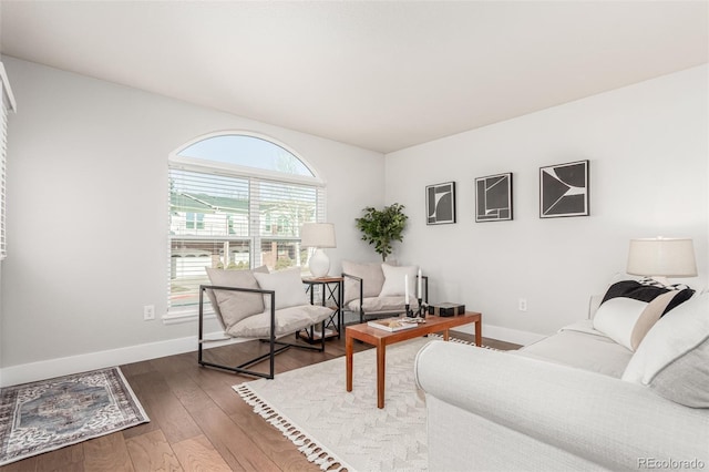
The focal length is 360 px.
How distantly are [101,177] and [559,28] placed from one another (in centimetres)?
352

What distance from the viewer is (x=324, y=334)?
3.39 meters

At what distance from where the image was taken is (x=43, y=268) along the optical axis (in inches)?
107

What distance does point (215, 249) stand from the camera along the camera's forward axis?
3.67m

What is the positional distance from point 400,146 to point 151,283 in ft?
11.0

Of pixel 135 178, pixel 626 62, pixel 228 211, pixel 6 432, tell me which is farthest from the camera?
pixel 228 211

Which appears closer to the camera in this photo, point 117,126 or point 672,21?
point 672,21

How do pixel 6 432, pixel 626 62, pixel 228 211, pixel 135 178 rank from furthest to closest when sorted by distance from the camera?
pixel 228 211 → pixel 135 178 → pixel 626 62 → pixel 6 432

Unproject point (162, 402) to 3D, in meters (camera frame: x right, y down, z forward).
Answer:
(-1.23, 1.07, 2.31)

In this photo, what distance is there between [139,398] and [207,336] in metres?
1.18

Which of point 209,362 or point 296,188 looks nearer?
point 209,362

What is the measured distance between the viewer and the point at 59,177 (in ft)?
9.11

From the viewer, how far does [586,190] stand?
127 inches

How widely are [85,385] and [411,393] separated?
2.31 m

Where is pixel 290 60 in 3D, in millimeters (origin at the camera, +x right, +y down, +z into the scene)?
(-459, -1266, 2592)

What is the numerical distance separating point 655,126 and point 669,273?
4.19 feet

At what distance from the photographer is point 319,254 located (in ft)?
13.0

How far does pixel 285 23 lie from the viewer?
2170 mm

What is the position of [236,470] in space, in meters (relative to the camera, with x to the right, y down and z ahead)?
(-0.53, 1.06, 1.62)

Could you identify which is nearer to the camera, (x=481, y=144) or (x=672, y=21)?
(x=672, y=21)

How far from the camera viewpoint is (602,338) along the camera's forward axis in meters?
2.19

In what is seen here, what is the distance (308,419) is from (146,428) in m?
0.89

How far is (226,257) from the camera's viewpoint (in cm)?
373
